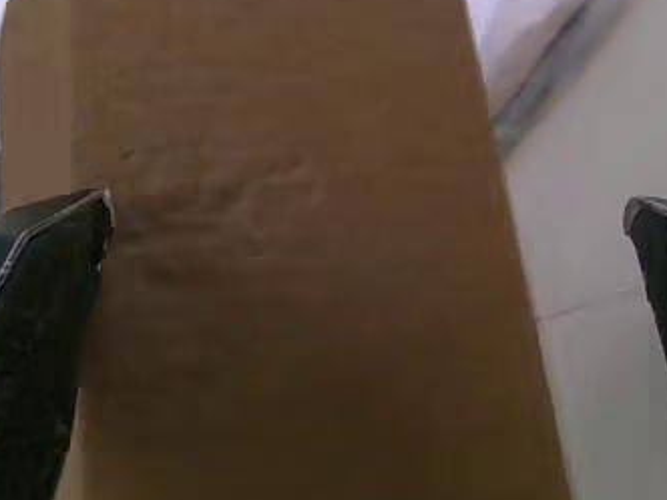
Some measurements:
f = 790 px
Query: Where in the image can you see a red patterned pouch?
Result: Not visible.
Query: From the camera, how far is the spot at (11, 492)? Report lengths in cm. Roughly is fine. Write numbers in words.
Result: Seven centimetres.
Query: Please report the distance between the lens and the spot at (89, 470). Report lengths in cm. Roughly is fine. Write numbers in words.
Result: Nine centimetres.
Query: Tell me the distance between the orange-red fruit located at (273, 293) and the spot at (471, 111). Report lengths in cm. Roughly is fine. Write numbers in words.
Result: Can't see any orange-red fruit.
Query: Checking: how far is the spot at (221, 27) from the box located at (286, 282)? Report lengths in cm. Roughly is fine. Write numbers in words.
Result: Four centimetres.
